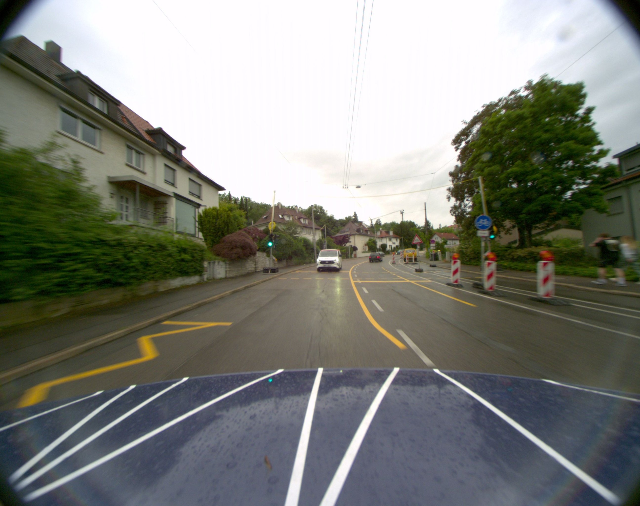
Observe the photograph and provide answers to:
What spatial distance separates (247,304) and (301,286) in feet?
13.7

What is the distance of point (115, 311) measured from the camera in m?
6.32

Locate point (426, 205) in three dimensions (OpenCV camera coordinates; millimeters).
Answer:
(19417, -9253, 41665)

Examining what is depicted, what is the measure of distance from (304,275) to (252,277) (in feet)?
12.9

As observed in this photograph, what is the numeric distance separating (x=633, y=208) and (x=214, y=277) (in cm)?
2639

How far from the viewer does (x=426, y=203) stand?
4159 centimetres

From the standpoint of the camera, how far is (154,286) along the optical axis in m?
8.28

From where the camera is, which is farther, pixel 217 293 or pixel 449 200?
pixel 449 200

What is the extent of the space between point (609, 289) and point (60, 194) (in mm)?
16834

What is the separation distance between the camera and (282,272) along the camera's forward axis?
57.5ft

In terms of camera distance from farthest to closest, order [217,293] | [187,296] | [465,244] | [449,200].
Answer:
[449,200]
[465,244]
[217,293]
[187,296]

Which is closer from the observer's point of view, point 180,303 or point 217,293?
point 180,303

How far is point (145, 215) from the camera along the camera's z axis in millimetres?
12271

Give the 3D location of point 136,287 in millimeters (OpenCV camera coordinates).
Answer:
(-6181, 1056, 7523)

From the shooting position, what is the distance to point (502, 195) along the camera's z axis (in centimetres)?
1480

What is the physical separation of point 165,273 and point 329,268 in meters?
13.3

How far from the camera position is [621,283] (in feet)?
25.3

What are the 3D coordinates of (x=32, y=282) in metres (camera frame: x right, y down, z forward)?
(-6.20, 0.59, 4.83)

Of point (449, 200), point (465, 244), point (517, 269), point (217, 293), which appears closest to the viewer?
point (217, 293)

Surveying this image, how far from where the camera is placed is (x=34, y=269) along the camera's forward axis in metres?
4.80

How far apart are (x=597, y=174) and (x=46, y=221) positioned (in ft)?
76.5

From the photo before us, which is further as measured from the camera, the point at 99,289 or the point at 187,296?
the point at 187,296

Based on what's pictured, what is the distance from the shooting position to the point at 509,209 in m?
14.6
